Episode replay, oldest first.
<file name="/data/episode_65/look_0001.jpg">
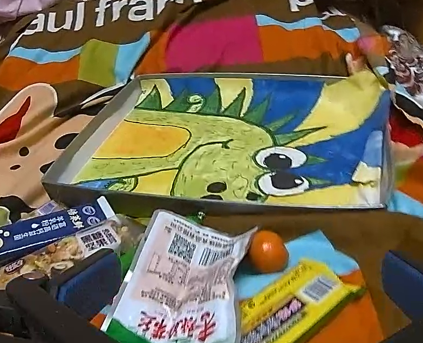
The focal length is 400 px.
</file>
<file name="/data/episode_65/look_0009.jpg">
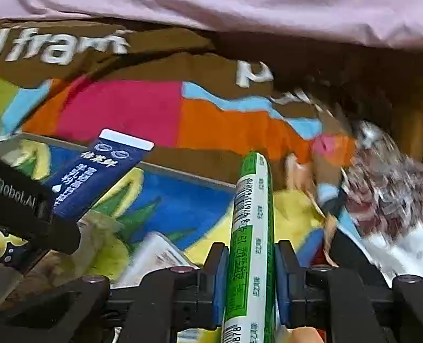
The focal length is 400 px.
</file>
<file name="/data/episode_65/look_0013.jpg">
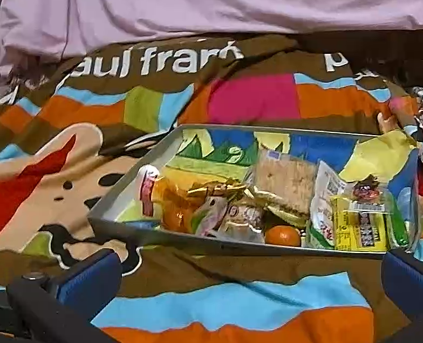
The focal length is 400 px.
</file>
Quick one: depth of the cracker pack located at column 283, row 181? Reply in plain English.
0.432 m from the camera.
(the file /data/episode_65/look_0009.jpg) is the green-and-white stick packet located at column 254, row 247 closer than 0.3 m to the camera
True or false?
True.
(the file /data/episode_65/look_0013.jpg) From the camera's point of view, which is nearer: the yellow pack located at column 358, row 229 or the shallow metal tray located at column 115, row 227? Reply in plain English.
That's the yellow pack.
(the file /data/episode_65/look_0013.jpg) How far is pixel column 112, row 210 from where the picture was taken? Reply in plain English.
0.486 m, roughly.
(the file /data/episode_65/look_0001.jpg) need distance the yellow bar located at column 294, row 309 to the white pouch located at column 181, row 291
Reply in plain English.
Just about 0.083 m.
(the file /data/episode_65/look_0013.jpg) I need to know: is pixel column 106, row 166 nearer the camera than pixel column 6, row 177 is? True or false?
False.
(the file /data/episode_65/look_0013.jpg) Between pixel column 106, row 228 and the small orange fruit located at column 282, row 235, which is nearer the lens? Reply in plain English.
The small orange fruit located at column 282, row 235 is nearer.
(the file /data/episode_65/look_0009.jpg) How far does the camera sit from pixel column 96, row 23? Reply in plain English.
I'd estimate 0.594 m.
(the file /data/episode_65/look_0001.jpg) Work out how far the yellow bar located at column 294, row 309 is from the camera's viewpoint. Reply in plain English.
Depth: 0.235 m.
